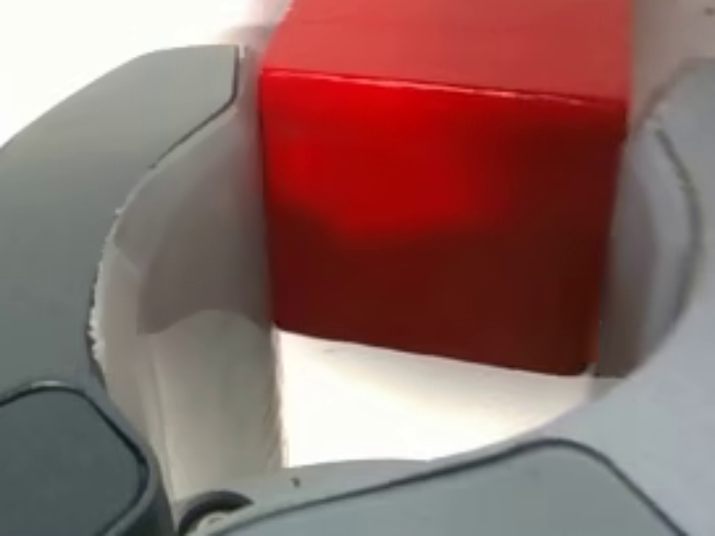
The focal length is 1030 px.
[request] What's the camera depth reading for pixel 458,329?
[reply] 121 mm
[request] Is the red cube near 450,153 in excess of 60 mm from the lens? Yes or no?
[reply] yes
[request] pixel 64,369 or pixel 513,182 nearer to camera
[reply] pixel 64,369
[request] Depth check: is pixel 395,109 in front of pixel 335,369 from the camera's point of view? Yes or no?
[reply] yes
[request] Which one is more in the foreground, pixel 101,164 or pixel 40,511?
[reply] pixel 40,511
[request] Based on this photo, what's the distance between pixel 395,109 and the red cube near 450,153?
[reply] 7 mm
